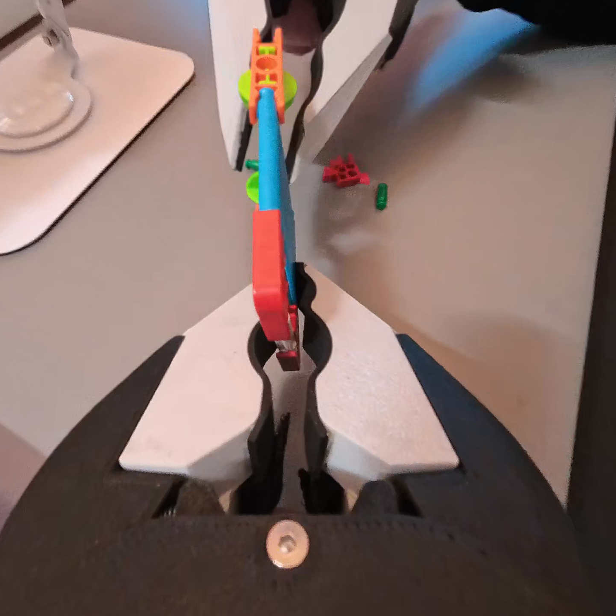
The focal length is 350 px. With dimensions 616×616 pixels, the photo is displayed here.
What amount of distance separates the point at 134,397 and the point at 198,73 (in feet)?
1.002

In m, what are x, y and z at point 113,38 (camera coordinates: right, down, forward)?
(-0.177, -0.244, 0.300)

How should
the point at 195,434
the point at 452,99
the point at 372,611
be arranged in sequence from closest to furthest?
the point at 372,611, the point at 195,434, the point at 452,99

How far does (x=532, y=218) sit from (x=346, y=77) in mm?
154

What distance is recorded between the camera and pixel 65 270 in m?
0.196

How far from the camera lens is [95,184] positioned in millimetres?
226

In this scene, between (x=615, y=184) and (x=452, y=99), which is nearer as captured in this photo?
(x=615, y=184)

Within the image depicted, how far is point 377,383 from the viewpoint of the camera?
0.266ft

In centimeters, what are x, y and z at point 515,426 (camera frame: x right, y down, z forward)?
(9.3, 5.4, 16.3)

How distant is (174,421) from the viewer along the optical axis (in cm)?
7.0

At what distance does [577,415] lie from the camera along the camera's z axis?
166 millimetres

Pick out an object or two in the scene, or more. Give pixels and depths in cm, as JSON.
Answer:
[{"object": "smooth light grey tabletop", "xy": [102, 294], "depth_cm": 19.0}, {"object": "red block", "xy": [270, 280], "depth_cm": 7.1}]

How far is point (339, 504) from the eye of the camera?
5.81 inches

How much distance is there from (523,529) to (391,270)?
0.504 feet

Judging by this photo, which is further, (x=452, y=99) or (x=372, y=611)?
(x=452, y=99)

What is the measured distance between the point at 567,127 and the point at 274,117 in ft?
0.855

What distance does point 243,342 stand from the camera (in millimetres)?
91

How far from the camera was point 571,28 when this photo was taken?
279mm
